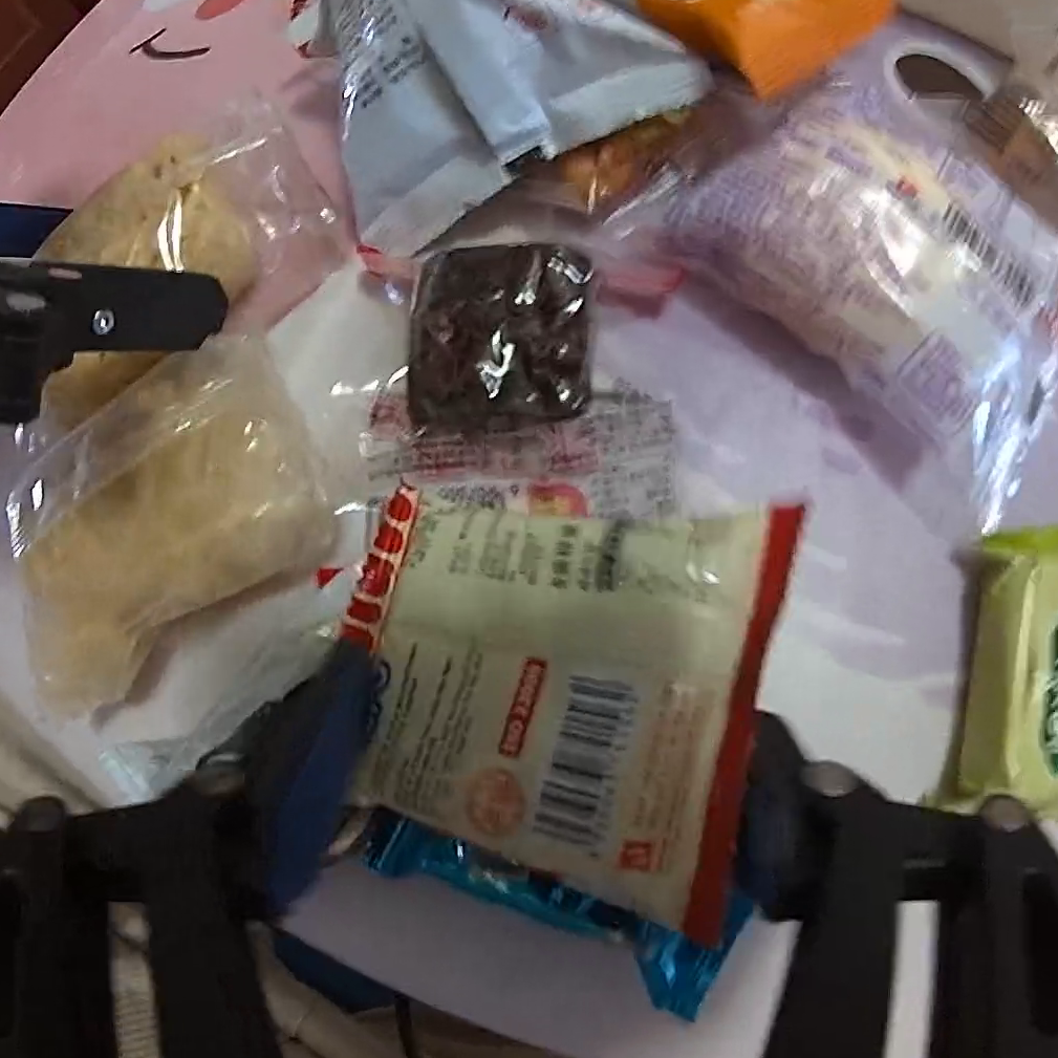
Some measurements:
Suppose the dark brownie packet at 503,320 and the blue wrapper were aligned directly in front of the lens, one behind the other. Which would hide the other, the blue wrapper or the dark brownie packet at 503,320?

The blue wrapper

To put a marker next to the blue wrapper on the side farthest from the dark brownie packet at 503,320, should it go on the left or right of the blue wrapper in the photo?

Right

After releasing the cream red-edged packet at 503,613, which way in the camera image should the wrist move to get to the blue wrapper, left or right?

Right

In a camera frame with z pointing forward, is the z-offset from the blue wrapper to the dark brownie packet at 503,320 negative or positive?

Positive

